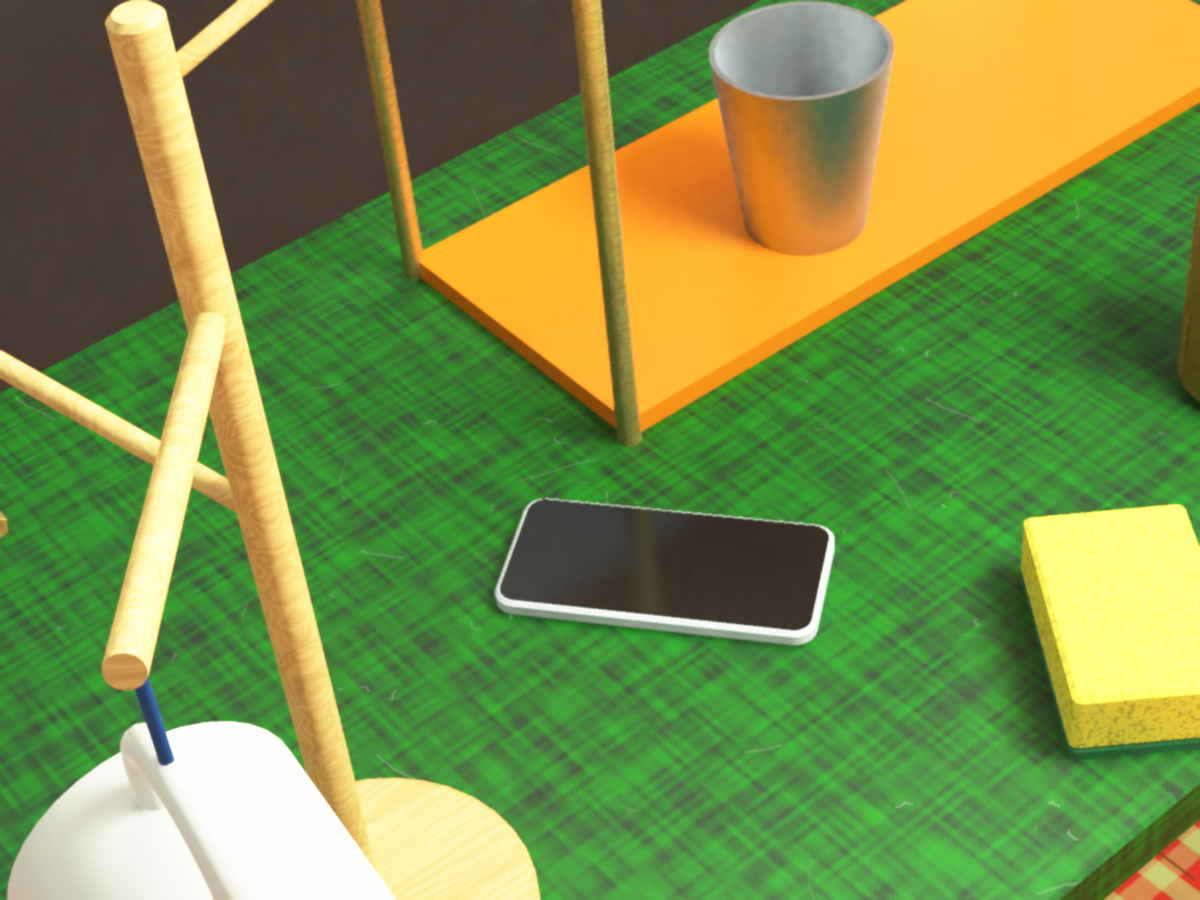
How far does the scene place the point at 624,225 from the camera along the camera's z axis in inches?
44.56

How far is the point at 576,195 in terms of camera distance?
3.791 feet

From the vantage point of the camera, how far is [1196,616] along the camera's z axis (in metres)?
0.861

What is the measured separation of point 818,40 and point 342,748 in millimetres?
505

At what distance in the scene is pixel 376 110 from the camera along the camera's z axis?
3.488 feet

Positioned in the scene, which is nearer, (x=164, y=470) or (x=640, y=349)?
(x=164, y=470)

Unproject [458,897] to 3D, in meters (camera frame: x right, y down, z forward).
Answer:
(-0.053, 0.169, 0.816)

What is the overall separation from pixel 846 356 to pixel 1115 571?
0.709 ft

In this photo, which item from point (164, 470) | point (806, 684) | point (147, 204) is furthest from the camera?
point (147, 204)

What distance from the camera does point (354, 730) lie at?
90.1cm

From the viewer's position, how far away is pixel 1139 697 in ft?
2.738

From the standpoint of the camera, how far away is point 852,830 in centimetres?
84.1

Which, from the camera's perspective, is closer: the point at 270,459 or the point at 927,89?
the point at 270,459

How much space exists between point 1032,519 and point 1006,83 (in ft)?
1.234

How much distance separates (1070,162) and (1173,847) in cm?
93.6

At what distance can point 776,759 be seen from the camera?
871 mm

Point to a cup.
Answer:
(803, 139)

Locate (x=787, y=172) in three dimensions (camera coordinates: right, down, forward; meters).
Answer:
(0.092, -0.136, 1.058)

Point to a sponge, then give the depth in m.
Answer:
(1118, 627), 0.860 m
